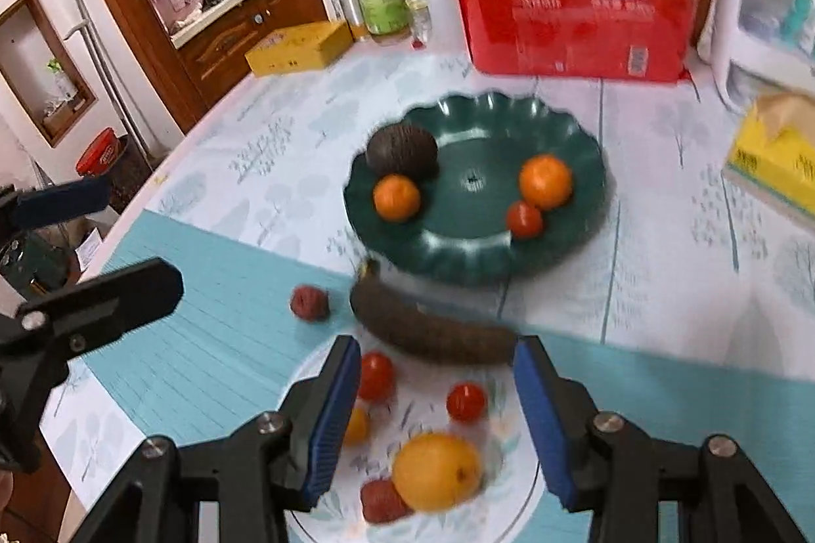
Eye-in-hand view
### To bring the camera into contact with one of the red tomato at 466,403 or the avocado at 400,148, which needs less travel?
the red tomato

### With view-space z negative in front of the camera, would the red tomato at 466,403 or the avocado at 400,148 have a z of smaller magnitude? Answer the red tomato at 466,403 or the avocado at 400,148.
the red tomato

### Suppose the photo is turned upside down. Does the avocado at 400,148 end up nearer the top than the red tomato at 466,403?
no

